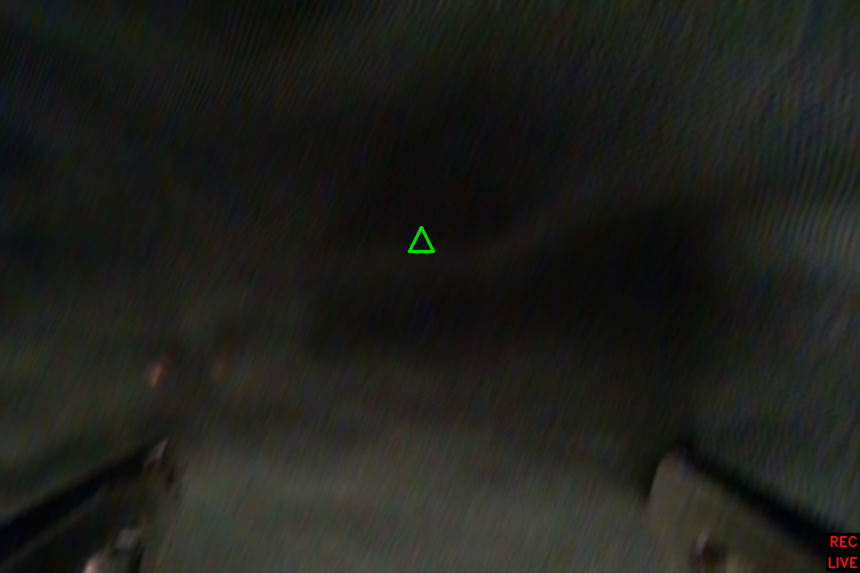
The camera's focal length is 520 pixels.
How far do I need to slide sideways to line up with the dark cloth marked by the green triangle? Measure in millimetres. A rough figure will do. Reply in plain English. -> The left-right offset of the dark cloth marked by the green triangle with respect to the end effector is 1 mm to the right.
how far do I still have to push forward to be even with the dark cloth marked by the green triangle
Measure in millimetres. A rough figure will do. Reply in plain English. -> The approach-axis offset between the TCP and the dark cloth marked by the green triangle is 19 mm.
